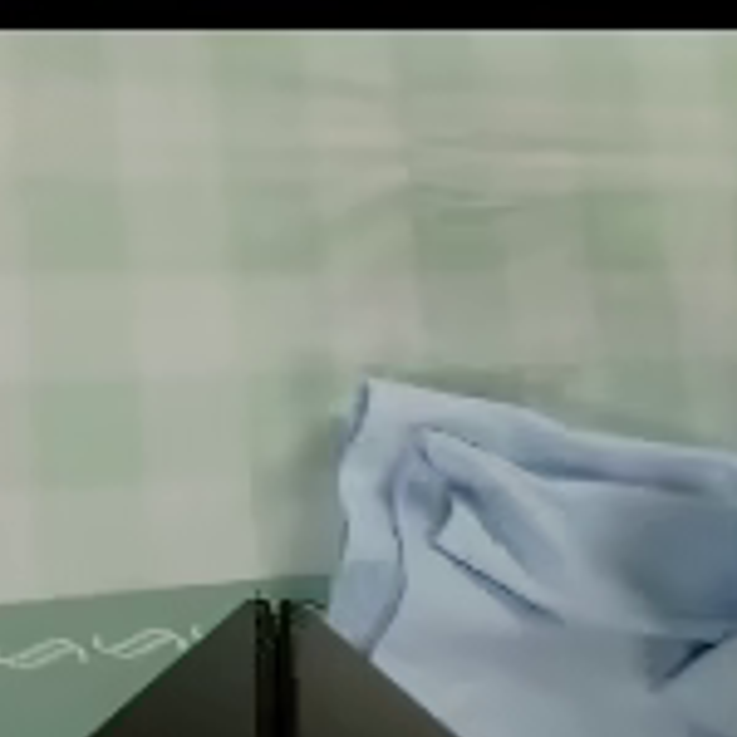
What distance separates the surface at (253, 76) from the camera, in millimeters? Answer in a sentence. From the lens, the surface at (253, 76) is about 475 mm away.
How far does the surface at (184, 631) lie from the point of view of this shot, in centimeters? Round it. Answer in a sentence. The depth of the surface at (184, 631) is 40 cm.
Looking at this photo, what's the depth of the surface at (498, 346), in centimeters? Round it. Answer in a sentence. The surface at (498, 346) appears at a camera distance of 48 cm.
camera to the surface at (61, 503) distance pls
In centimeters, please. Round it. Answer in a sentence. From the viewpoint of this photo, the surface at (61, 503) is 40 cm away.
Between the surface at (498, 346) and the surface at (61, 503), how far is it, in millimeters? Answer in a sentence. Taking depth into account, the surface at (61, 503) and the surface at (498, 346) are 184 mm apart.
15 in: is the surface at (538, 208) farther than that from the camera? Yes
